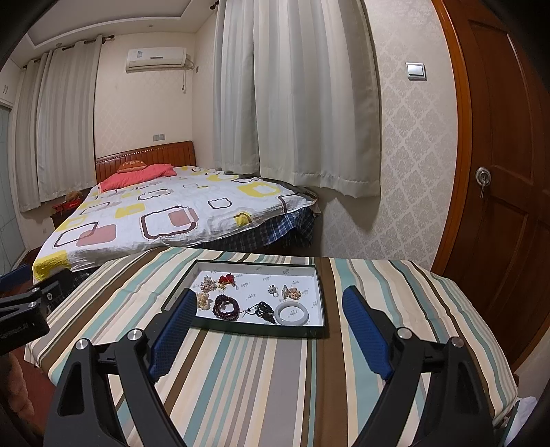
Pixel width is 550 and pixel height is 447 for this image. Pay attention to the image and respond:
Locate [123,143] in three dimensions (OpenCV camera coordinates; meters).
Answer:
(-1.859, -1.187, 2.045)

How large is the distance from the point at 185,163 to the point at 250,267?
2.567 meters

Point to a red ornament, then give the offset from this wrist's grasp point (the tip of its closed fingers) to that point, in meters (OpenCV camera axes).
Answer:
[226, 279], offset (-0.108, 0.077, 0.400)

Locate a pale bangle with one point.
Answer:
(293, 314)

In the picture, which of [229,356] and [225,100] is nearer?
[229,356]

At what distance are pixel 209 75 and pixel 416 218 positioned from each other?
8.191ft

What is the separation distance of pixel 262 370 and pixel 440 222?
852 mm

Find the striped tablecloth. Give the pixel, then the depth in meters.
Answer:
(275, 378), 0.286 meters

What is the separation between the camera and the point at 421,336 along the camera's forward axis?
31.6 centimetres

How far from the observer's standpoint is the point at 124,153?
207.7 cm

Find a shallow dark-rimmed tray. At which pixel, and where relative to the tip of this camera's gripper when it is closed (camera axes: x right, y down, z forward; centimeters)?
(319,292), offset (11.4, 9.0, 31.7)

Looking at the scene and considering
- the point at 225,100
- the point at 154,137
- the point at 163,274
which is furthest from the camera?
the point at 154,137

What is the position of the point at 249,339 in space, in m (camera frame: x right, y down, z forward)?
(-0.036, 0.197, 0.366)

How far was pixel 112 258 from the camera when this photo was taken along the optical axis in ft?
2.110

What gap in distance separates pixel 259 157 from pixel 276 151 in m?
0.211

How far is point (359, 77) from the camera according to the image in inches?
25.52

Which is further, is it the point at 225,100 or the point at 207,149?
the point at 207,149

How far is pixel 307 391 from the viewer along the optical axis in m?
0.259

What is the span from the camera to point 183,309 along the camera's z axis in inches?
3.80

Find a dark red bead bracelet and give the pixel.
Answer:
(226, 307)

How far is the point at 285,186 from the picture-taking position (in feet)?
4.220

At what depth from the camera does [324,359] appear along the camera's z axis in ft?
1.037
